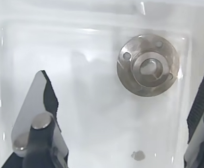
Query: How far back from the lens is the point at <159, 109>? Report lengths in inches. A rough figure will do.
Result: 8 in
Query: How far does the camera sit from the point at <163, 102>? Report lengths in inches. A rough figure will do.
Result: 7 in
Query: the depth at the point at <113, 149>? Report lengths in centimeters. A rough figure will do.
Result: 21 cm
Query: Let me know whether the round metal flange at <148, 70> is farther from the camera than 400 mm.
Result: nope
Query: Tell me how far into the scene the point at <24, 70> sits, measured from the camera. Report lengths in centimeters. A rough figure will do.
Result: 19 cm
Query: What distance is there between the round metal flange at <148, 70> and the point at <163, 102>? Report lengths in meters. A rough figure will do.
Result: 0.04 m
